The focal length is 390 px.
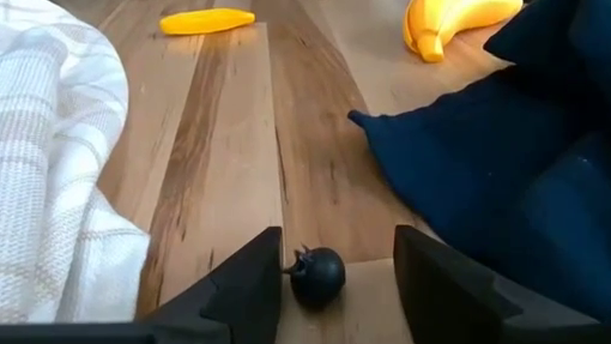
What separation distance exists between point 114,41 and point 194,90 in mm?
108

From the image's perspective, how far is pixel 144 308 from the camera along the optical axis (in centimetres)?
10.4

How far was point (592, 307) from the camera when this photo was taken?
0.265 ft

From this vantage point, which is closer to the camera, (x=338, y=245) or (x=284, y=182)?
(x=338, y=245)

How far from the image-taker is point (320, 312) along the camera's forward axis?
0.330 ft

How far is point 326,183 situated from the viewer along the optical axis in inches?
5.49

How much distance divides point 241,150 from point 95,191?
56 mm

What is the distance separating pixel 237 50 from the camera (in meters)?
0.243

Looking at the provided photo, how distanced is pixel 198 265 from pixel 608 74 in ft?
0.471

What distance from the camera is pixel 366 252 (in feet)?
0.376

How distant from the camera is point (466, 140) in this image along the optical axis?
14.9cm

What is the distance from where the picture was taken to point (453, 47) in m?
0.230

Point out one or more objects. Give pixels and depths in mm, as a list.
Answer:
- dark cherry [318,276]: 99 mm
- yellow banana [458,4]: 225 mm

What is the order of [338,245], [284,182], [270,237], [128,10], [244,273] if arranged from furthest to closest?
[128,10], [284,182], [338,245], [270,237], [244,273]

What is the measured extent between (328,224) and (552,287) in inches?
2.44

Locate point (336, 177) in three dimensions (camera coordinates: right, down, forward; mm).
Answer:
(11, 2, 142)

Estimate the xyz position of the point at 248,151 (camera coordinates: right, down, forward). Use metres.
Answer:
(-0.023, -0.008, 0.158)

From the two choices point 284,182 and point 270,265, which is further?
point 284,182
